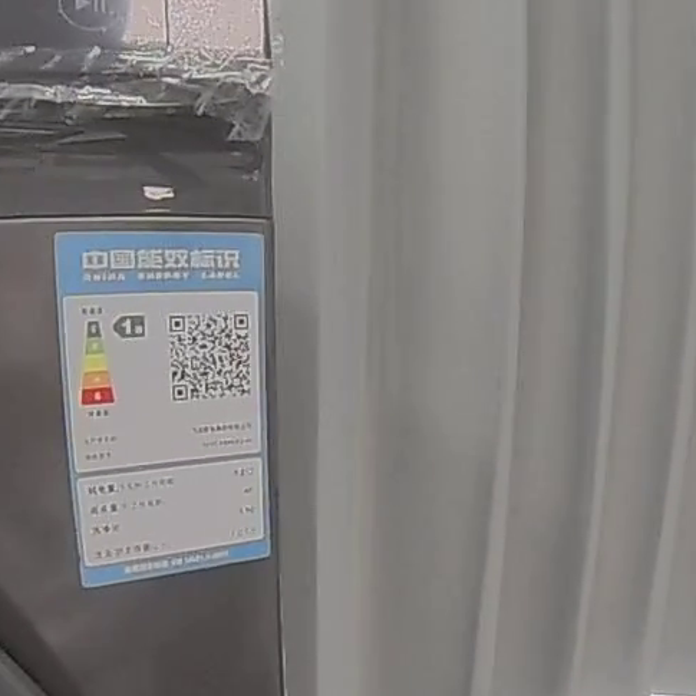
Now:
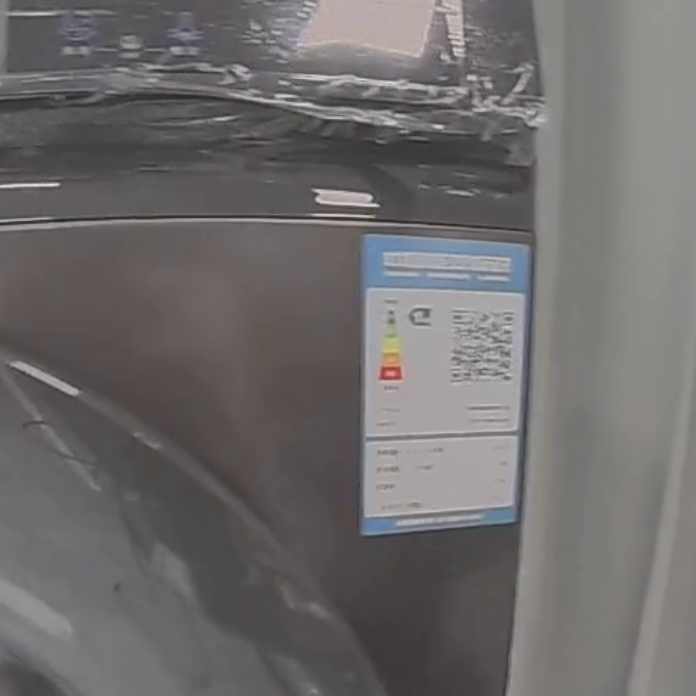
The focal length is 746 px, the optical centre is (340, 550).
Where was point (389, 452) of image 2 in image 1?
[105, 489]
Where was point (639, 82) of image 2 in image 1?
[451, 68]
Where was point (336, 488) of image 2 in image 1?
[48, 535]
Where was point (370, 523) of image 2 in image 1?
[91, 573]
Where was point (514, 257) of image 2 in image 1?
[244, 249]
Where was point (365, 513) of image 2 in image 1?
[83, 562]
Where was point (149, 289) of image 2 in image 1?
out of view
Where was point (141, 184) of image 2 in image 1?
out of view
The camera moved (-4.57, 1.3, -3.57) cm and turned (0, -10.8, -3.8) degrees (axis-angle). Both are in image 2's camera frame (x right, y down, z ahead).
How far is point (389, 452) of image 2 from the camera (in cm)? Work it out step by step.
Match in image 1: (105, 489)
Lens distortion: small
Corrected for the turn = (105, 489) rotated by (0, 10.8, 3.8) degrees = (257, 481)
Parallax in x = 257 - 389 = -132 px
Pixels from centre = 257 - 340 = -83 px
Depth = (focal length × move right - pixels from centre × move ahead) / parallax = (746 × (-4.57) - (-83) × (-3.57)) / (-132) = (-3409.22 - 296.31) / (-132) = -3705.53 / (-132) = 28.1 cm
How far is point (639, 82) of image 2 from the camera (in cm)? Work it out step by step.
Match in image 1: (451, 68)
Lens distortion: too large to triangulate
Estimated depth ≈ 71.5 cm
